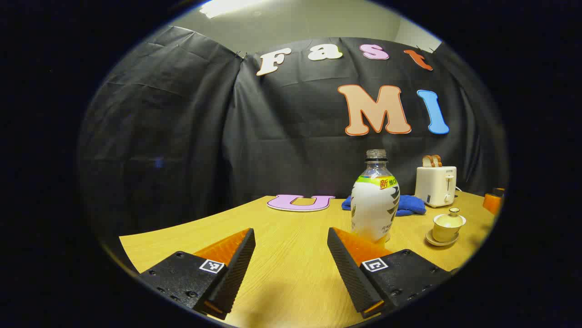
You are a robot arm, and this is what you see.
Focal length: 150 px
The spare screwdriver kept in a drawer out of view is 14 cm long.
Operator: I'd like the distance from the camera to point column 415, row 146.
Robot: 556 millimeters
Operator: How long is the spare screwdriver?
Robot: 14 cm
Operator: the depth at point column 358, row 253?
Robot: 81 millimeters
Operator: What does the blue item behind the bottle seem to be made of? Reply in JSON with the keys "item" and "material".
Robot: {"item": "blue item behind the bottle", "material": "fabric"}
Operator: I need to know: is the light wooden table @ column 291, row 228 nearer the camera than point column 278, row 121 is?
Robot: yep
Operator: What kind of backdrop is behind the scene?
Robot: A black cloth curtain
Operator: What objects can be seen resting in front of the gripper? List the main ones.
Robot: Bottle, toaster, small lidded cup, blue cloth, pink letter U
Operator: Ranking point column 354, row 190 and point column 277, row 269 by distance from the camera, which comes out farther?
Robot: point column 277, row 269
